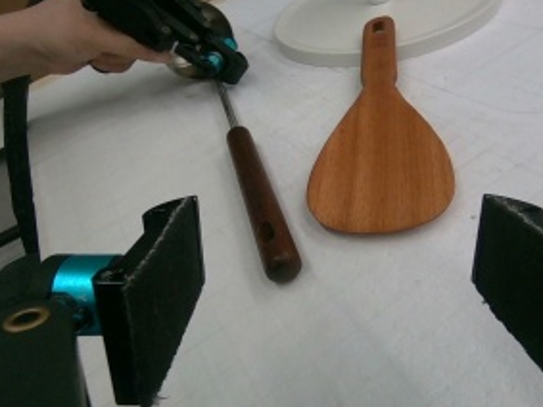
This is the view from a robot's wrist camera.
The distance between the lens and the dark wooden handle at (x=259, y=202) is 22.0 cm.
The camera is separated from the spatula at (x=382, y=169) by 21.7 cm.
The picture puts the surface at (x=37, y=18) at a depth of 33.3 cm.
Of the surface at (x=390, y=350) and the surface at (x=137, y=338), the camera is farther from the surface at (x=390, y=350).
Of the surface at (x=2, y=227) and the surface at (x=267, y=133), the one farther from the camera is the surface at (x=2, y=227).
